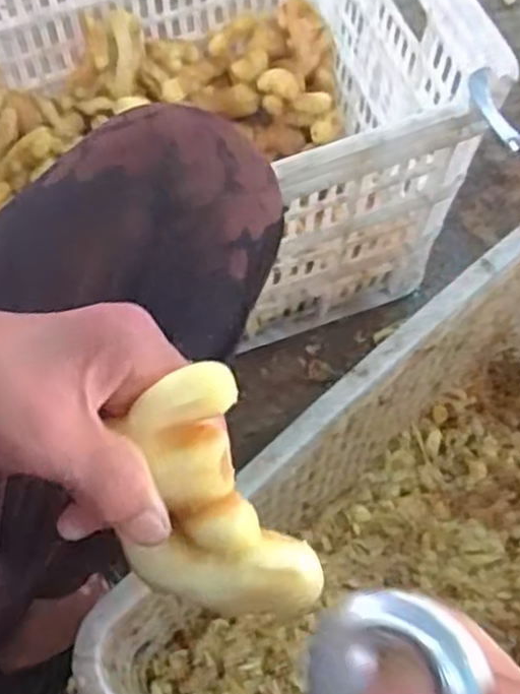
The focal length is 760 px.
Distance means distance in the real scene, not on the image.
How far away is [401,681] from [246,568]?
79mm

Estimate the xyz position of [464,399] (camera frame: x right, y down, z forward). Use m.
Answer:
(0.195, 0.053, 0.732)

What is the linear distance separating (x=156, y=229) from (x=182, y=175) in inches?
1.17

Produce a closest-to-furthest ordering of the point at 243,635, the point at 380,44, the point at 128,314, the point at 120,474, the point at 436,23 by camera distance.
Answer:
the point at 120,474 → the point at 128,314 → the point at 243,635 → the point at 436,23 → the point at 380,44

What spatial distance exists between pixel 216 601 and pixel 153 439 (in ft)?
0.256

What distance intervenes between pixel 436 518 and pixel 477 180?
0.443 m

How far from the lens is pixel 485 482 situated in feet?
2.294

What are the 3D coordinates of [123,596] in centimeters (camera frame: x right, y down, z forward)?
(-8.0, 14.6, 42.5)

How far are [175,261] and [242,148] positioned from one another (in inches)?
2.74

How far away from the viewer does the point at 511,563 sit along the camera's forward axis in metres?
0.624

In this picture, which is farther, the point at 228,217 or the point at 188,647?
the point at 188,647

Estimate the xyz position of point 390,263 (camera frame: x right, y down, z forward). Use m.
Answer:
(0.131, -0.081, 0.785)

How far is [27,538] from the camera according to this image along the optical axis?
424 millimetres

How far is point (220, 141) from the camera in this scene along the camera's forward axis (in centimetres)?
40.5

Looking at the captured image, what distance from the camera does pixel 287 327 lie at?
32.19 inches

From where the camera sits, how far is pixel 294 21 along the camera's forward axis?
0.877 meters

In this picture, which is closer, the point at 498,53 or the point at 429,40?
the point at 498,53

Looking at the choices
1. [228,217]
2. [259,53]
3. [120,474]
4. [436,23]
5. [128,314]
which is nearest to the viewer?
[120,474]

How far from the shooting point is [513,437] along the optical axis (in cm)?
72.8

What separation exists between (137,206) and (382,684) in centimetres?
25.7

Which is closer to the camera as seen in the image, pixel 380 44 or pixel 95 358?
pixel 95 358

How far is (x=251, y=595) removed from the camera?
0.996 ft

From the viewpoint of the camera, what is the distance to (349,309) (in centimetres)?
83.4
